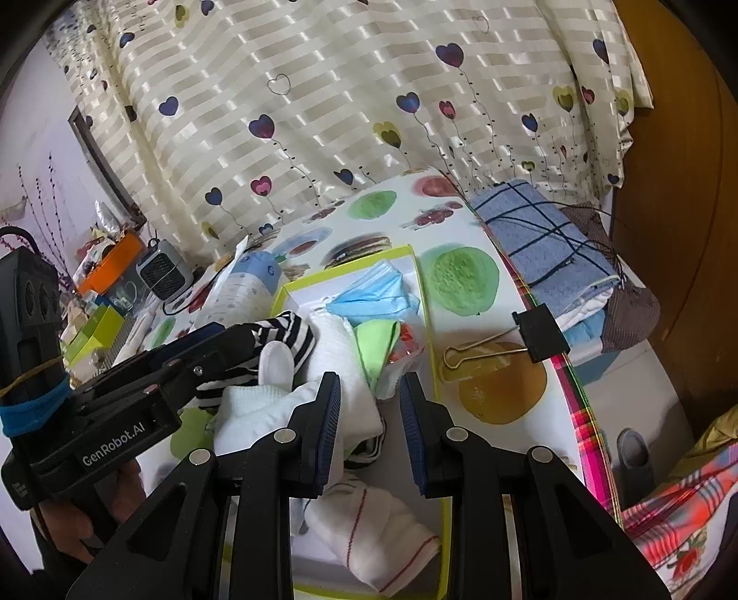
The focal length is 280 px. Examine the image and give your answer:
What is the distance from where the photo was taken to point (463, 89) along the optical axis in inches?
18.10

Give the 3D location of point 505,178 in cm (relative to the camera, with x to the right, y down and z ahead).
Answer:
(34.8, -32.9, 60.0)

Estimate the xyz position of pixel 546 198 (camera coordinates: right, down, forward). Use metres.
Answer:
(0.451, -0.279, 0.569)

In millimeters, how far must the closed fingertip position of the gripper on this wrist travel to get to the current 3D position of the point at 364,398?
31

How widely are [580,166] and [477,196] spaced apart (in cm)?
35.7

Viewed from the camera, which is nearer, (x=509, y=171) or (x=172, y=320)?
(x=172, y=320)

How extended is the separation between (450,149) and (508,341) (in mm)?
515

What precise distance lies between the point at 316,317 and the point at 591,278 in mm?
470

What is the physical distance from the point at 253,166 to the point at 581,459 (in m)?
0.73

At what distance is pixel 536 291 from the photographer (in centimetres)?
43.9

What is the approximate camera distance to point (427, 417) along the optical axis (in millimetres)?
86

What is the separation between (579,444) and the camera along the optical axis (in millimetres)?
121

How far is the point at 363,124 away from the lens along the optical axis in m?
0.52

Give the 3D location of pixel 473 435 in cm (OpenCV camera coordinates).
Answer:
(3.1, 3.7, 7.5)

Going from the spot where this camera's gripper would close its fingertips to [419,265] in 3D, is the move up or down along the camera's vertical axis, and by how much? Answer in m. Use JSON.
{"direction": "up", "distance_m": 0.083}

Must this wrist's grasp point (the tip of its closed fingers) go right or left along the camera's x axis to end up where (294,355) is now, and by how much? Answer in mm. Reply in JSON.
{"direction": "left", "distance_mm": 46}

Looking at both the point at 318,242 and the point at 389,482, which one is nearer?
the point at 389,482

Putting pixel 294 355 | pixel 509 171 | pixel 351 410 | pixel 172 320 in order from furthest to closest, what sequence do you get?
pixel 509 171 → pixel 172 320 → pixel 294 355 → pixel 351 410

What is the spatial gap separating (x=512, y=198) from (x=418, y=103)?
297 millimetres

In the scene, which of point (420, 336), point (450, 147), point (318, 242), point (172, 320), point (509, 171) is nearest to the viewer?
point (420, 336)

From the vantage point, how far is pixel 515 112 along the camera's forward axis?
0.47 m

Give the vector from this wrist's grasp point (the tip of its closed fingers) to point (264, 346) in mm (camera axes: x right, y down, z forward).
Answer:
(-57, -16, 19)

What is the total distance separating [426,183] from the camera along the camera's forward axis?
0.41 m

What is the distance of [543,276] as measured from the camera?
0.44 m

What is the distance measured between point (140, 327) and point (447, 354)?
0.67 m

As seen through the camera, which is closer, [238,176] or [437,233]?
[437,233]

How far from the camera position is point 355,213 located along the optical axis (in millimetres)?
439
